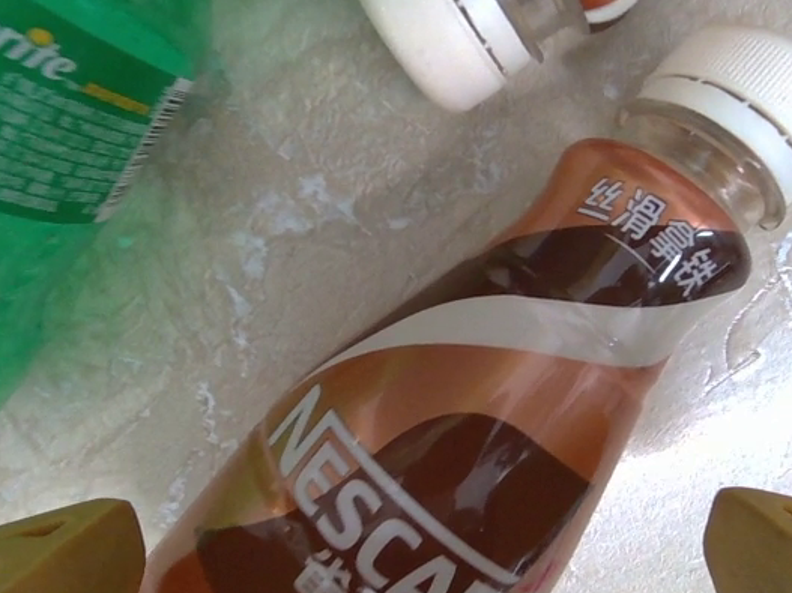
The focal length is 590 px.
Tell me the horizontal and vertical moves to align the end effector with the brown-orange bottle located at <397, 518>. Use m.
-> Left by 0.003 metres and up by 0.011 metres
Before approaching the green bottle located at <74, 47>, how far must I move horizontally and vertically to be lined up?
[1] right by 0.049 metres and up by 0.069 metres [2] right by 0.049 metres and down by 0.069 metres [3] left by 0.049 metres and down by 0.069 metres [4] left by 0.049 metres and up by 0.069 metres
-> 4
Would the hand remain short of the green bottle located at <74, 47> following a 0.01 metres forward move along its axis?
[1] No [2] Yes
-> 2
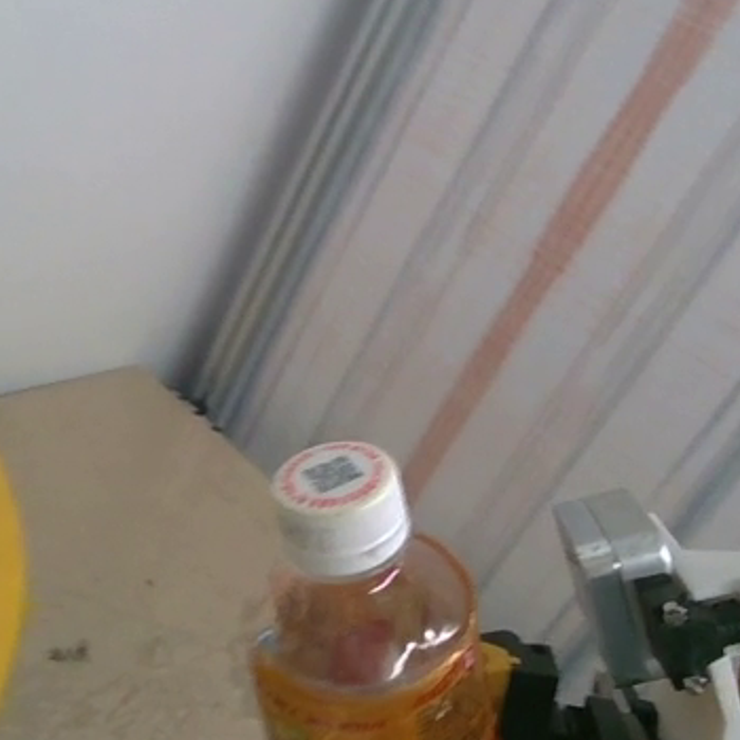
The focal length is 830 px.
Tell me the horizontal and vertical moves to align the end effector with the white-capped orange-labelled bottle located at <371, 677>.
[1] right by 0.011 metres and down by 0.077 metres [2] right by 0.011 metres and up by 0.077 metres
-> 1
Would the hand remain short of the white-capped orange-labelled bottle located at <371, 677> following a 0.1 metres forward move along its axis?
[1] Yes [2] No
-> 2
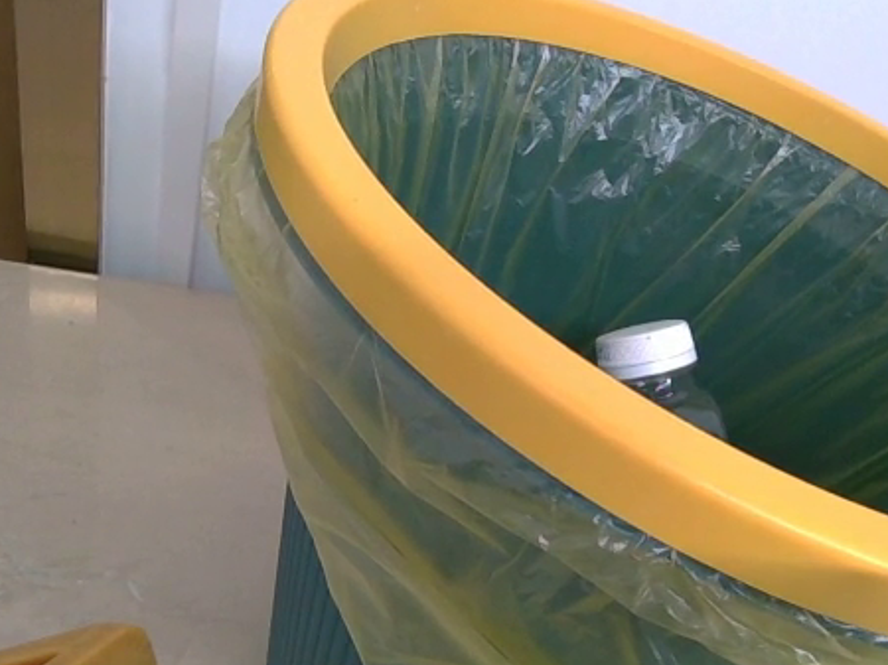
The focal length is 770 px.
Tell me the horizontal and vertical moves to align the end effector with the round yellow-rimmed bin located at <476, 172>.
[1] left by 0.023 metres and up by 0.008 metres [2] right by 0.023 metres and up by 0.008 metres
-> 1
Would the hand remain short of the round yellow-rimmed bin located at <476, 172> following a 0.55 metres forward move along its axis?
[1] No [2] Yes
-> 1
